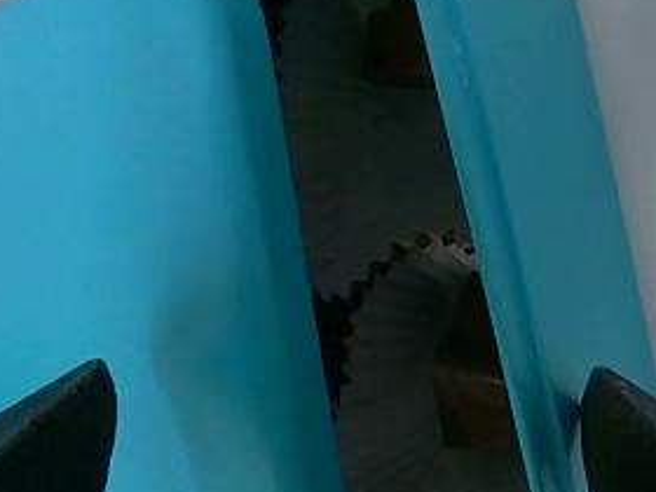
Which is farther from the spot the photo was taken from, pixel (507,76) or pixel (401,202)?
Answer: Pixel (401,202).
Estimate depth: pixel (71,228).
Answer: 175 mm.
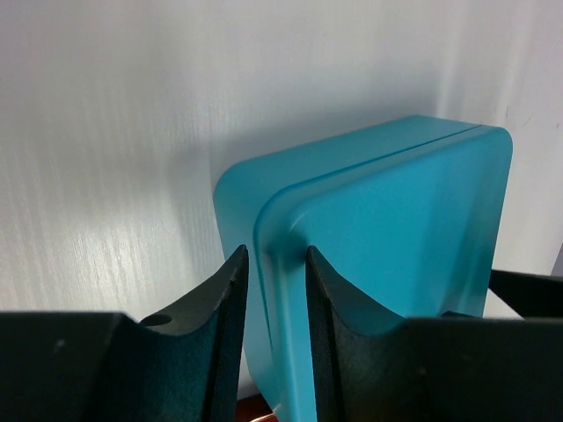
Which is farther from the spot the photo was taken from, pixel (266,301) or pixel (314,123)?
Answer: Pixel (314,123).
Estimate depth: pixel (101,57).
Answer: 141 mm.
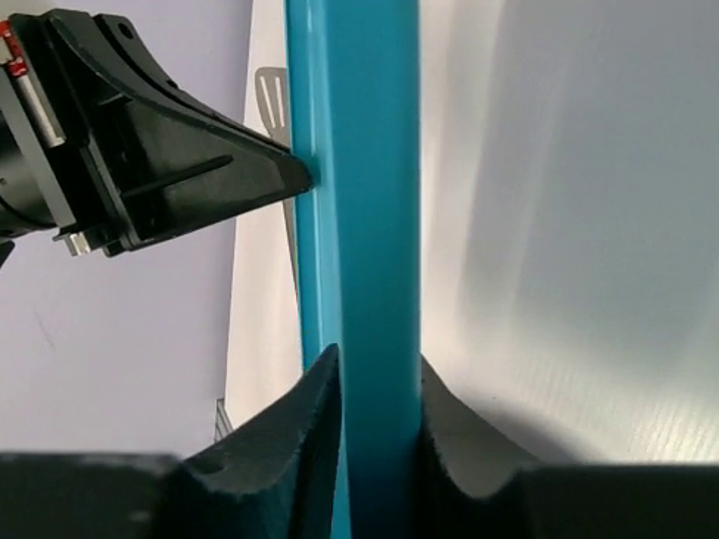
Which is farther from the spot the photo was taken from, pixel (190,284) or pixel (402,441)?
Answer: Pixel (190,284).
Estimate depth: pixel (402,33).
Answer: 81 mm.
